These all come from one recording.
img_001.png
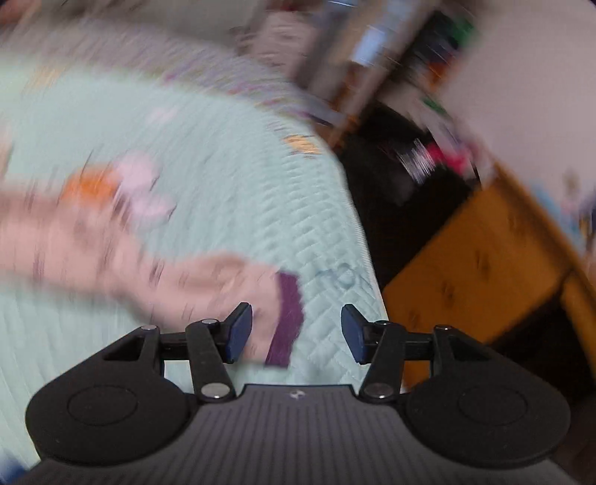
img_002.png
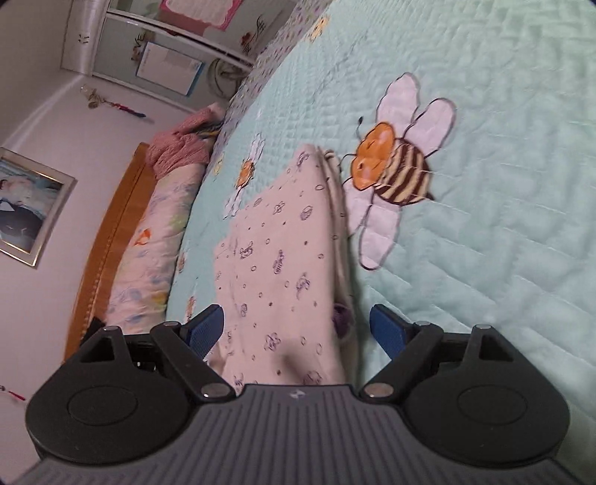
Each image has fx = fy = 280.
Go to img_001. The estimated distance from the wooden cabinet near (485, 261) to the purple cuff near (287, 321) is 74.9cm.
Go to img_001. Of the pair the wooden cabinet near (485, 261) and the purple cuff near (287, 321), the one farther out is the wooden cabinet.
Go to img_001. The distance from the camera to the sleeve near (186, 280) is 18.6cm.
